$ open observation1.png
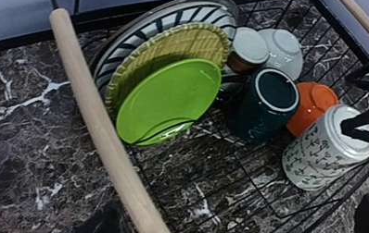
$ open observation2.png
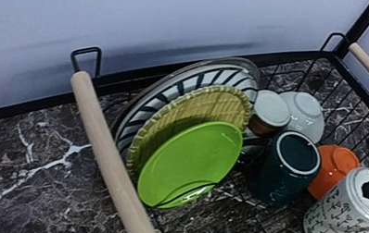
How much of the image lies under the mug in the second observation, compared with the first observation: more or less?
Less
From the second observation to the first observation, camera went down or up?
Down
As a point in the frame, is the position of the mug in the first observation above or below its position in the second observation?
Above
